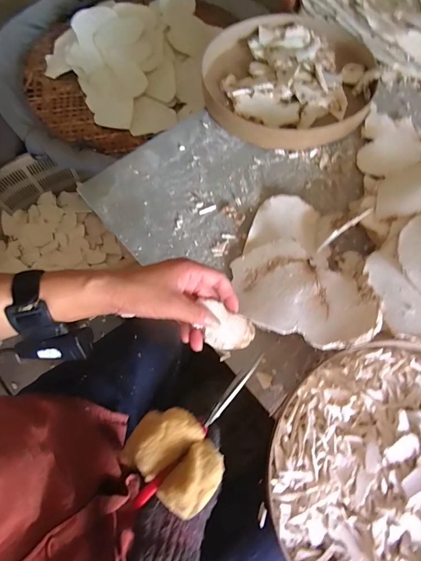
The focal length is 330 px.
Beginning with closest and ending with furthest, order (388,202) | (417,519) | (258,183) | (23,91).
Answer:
(417,519), (388,202), (258,183), (23,91)

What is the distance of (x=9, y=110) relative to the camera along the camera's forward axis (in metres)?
1.061

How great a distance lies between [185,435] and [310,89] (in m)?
0.574

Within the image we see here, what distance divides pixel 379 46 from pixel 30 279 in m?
0.715

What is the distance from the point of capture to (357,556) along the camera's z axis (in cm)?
32.1

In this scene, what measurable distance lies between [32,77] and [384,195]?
112.7 centimetres

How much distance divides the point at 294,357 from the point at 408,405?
143mm

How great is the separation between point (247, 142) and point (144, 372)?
0.413 m

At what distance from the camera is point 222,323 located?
0.355 meters

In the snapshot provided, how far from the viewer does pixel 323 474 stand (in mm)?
344

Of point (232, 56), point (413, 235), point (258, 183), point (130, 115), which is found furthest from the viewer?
point (130, 115)

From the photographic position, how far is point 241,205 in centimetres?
52.4

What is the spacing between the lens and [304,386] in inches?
15.28

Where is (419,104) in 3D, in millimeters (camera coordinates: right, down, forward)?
(373, -312, 588)

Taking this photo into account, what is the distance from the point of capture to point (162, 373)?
0.539m

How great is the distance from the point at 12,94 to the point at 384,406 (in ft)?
4.231

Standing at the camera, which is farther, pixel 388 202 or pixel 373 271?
pixel 388 202

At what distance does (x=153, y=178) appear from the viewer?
1.856 ft

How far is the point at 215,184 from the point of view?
0.545 m

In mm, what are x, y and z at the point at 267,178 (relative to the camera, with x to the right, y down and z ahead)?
(93, -162, 539)

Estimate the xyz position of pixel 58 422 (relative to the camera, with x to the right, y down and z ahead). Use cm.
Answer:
(-16.3, 15.5, 36.4)

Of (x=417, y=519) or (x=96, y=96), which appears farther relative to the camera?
(x=96, y=96)

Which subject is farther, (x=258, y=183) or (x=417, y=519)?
(x=258, y=183)
